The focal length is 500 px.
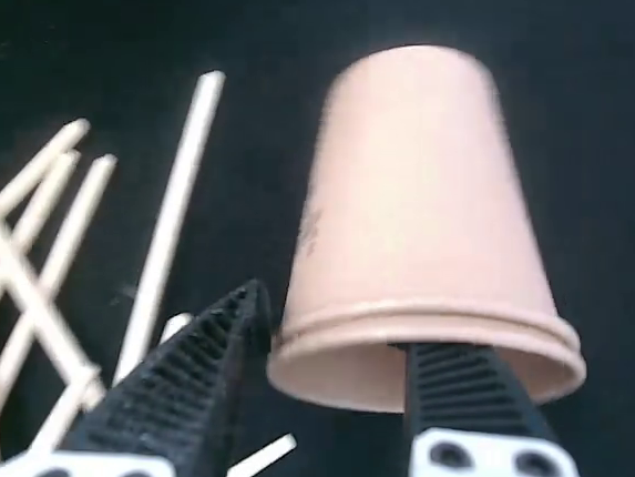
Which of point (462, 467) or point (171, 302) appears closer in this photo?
point (462, 467)

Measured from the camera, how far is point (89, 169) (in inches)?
6.96

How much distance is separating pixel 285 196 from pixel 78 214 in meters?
0.070

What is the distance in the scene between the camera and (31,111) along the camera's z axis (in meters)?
0.180

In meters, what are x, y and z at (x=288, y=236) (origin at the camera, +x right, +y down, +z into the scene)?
(-0.010, -0.001, 0.181)

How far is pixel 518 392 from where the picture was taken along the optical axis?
0.301 feet

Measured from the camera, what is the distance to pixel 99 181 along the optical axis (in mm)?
175

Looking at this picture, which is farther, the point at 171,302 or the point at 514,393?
the point at 171,302

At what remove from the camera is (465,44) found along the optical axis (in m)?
0.212

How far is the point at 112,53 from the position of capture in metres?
0.190

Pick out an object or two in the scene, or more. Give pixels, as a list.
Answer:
- single paper cup (416, 192)

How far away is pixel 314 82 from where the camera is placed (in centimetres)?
19.8

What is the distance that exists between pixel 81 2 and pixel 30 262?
0.103 m

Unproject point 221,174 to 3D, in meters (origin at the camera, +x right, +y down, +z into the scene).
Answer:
(-0.035, -0.023, 0.183)

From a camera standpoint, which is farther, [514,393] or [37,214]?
[37,214]

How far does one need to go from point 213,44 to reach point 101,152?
0.060 metres

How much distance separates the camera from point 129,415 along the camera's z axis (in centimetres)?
8.8

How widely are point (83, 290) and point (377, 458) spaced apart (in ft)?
0.364
